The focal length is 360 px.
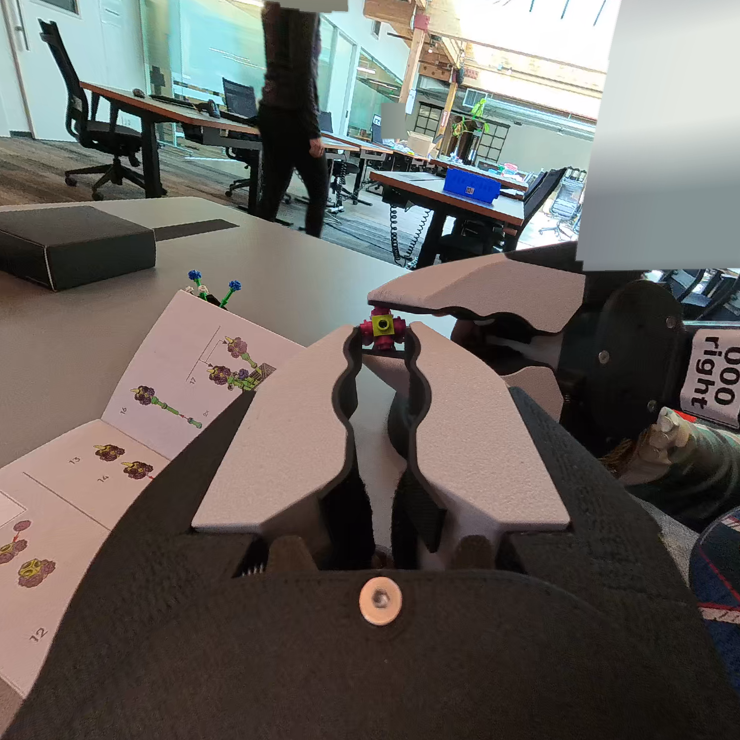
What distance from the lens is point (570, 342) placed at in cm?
15.8

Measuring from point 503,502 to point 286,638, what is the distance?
4.1 centimetres

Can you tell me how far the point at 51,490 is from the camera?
205mm

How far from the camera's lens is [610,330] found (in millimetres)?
146

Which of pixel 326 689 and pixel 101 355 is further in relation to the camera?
pixel 101 355

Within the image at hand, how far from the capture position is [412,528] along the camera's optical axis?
23.3cm

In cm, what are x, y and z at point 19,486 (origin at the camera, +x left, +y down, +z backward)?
(18.7, 6.2, -20.3)

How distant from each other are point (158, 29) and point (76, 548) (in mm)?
6250

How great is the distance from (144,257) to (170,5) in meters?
5.857

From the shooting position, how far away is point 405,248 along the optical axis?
354.2 cm

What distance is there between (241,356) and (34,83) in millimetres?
5479

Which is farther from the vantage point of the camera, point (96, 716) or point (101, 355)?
point (101, 355)

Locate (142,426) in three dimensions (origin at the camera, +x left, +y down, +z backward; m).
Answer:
(0.147, 0.036, -0.241)

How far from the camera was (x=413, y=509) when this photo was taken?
77 mm

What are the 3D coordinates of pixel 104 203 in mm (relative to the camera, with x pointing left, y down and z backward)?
(450, -285, -616)

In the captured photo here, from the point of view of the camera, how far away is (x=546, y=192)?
181.0cm

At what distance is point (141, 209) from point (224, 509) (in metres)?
0.745

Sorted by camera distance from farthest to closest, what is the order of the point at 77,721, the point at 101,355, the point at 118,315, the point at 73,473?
the point at 118,315 > the point at 101,355 > the point at 73,473 > the point at 77,721

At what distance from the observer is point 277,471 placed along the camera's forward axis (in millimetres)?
74

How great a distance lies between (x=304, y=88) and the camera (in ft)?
6.224

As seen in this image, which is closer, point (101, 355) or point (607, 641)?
point (607, 641)

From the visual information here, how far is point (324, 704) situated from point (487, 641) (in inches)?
0.82

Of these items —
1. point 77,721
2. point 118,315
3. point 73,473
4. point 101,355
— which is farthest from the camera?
point 118,315
